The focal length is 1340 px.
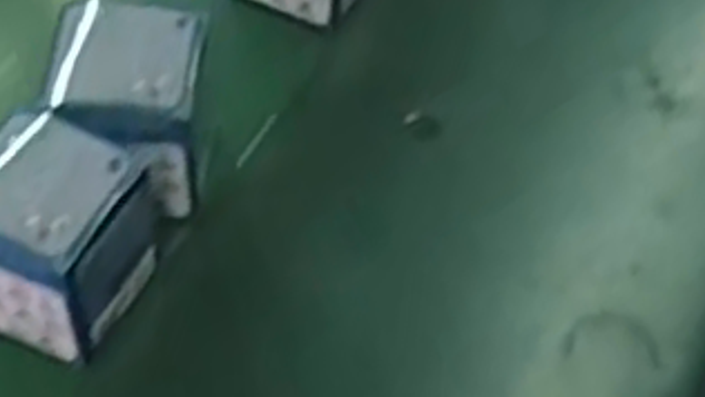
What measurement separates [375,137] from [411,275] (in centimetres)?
12.7

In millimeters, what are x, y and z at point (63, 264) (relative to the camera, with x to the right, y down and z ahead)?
(-143, 33, 676)

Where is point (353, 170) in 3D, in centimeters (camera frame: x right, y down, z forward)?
(0.1, -1.7, 85.0)

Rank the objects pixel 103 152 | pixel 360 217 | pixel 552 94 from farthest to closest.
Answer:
pixel 552 94 > pixel 360 217 > pixel 103 152

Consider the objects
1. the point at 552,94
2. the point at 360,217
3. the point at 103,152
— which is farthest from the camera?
the point at 552,94

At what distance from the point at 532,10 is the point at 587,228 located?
24.6 cm

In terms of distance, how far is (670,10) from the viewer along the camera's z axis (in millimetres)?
996

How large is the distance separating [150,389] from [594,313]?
259mm

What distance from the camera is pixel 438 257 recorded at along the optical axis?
79.5cm

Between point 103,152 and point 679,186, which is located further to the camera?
point 679,186

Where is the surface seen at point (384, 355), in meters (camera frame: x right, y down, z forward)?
(0.018, 0.088, 0.747)

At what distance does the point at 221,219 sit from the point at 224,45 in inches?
5.83

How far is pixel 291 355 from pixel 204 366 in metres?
0.048

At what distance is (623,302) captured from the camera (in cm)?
78.3

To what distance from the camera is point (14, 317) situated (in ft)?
2.395

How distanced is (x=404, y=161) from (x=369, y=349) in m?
0.152

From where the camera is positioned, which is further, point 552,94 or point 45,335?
point 552,94

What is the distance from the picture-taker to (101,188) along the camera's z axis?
70.3 cm

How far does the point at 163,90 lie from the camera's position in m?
0.753

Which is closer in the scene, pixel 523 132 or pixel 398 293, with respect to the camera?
pixel 398 293

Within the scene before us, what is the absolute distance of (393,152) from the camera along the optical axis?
2.829 ft

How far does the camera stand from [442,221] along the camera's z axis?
816 mm

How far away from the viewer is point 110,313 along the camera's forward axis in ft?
2.459
